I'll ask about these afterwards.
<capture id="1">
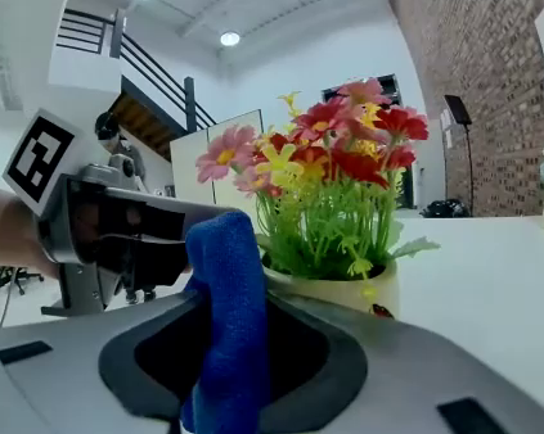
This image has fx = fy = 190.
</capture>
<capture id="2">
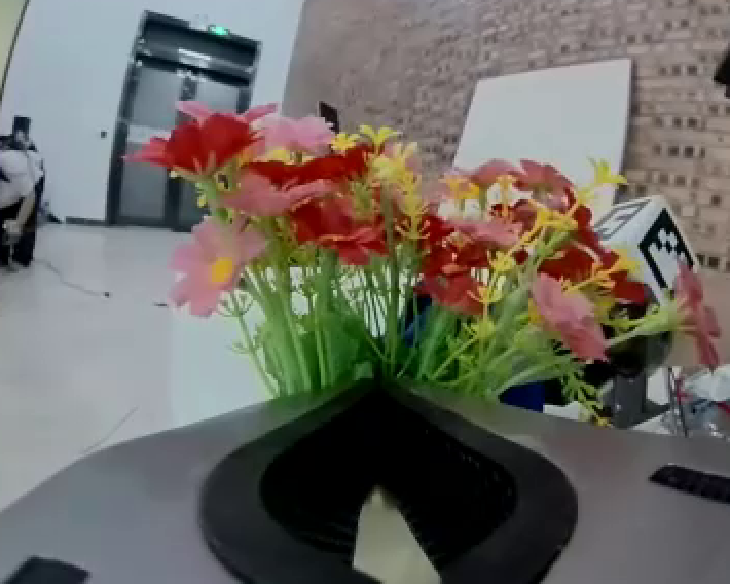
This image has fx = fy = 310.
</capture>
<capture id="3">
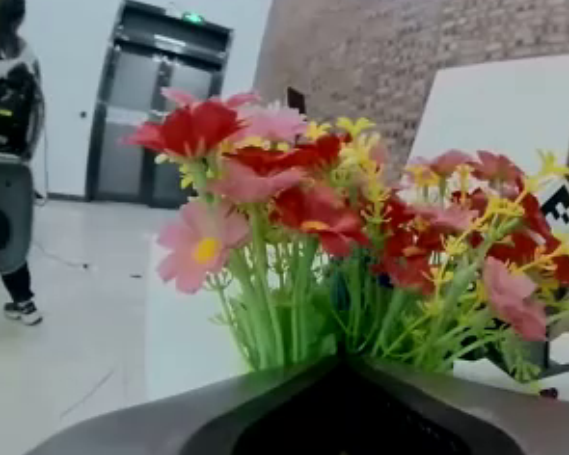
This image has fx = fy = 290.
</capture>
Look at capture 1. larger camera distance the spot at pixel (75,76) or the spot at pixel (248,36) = the spot at pixel (248,36)
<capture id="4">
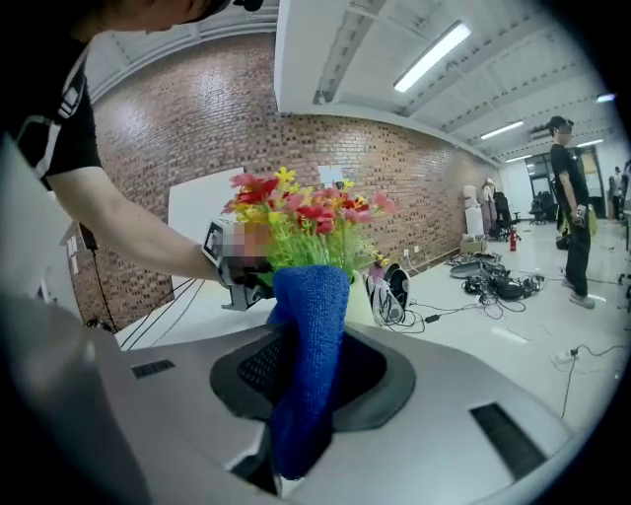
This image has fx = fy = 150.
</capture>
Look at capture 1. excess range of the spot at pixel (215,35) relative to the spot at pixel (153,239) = 4.26m
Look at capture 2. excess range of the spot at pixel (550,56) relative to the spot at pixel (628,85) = 0.31m
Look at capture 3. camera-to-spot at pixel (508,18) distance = 1.13m
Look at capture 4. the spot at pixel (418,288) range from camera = 1.64m
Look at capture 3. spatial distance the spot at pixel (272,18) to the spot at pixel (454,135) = 4.55m
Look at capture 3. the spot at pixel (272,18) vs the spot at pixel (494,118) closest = the spot at pixel (494,118)
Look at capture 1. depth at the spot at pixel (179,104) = 3.23m
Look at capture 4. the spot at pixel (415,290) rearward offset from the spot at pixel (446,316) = 0.62m
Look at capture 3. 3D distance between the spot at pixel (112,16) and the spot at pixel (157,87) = 1.34m
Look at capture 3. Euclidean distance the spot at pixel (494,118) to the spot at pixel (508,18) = 0.70m
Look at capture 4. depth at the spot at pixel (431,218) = 2.10m
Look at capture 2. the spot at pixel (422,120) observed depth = 2.00m
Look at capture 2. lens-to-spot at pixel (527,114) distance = 1.28m
